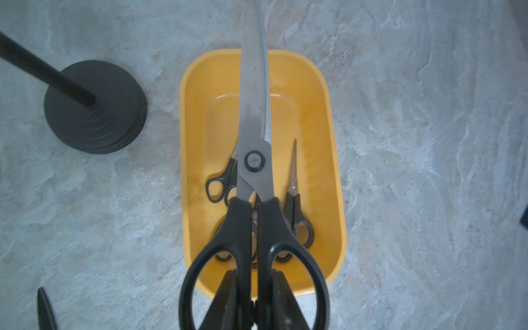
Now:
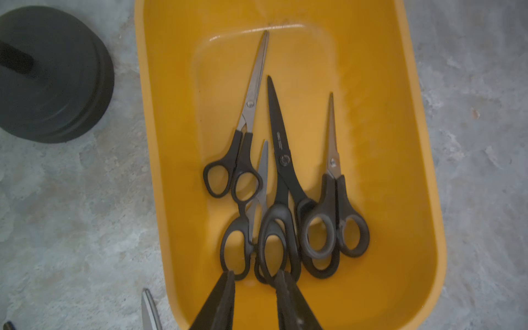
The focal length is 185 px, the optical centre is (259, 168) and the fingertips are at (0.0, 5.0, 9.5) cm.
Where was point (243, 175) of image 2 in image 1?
[233, 188]
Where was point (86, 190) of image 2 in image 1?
[117, 190]
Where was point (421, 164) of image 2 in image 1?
[336, 190]
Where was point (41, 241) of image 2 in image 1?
[76, 225]
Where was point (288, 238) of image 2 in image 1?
[258, 231]
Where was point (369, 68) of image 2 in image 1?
[316, 130]
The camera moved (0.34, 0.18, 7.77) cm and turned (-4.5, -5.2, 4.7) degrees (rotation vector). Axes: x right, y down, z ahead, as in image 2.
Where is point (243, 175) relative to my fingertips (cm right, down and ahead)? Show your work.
Match in image 1: (233, 188)
Lens distortion: small
Corrected for the turn = (233, 188) rotated by (4.5, 5.2, -4.7) degrees = (251, 175)
Shift in x = 251 - 243 = 8 px, too small to triangulate
Depth by eye ≈ 16.2 cm
Right of the camera = (x - centre x) * depth / focal length = (243 - 259) * 16.2 / 185 = -1.4 cm
Down from the camera = (y - centre y) * depth / focal length = (175 - 168) * 16.2 / 185 = 0.6 cm
From the fingertips = (right, down, depth) - fingertips = (-1.4, 0.6, 16.2) - (0.0, 5.0, 9.5) = (-1.4, -4.4, 6.7) cm
Between the fingers? no
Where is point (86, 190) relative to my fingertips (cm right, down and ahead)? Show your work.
Match in image 1: (117, 190)
Lens distortion: small
Corrected for the turn = (117, 190) rotated by (4.5, 5.2, -4.7) degrees = (144, 185)
Shift in x = 144 - 86 = 58 px
Pixels from centre = 144 - 259 = -115 px
Depth = (focal length * move right - pixels from centre * move ahead) / shift = (185 * 0.34 - (-115) * 7.77) / 58 = (62.9 - (-893.55)) / 58 = 956.45 / 58 = 16.5 cm
Right of the camera ≈ -15.4 cm
Down from the camera ≈ 1.8 cm
From the fingertips = (right, down, depth) - fingertips = (-15.4, 1.8, 16.5) - (0.0, 5.0, 9.5) = (-15.4, -3.2, 7.0) cm
Between the fingers? no
